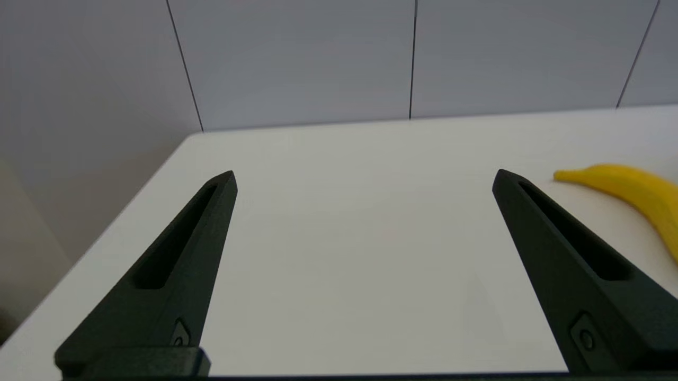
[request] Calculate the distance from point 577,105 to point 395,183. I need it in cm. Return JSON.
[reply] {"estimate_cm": 45.6}
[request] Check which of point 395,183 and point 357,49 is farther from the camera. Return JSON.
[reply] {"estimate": "point 357,49"}
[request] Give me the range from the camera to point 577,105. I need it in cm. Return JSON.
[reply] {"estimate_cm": 65.5}
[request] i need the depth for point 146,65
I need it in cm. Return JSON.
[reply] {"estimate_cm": 59.7}
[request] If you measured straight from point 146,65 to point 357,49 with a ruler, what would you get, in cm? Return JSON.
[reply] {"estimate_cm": 37.2}
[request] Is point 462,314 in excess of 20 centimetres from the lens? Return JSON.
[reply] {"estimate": true}
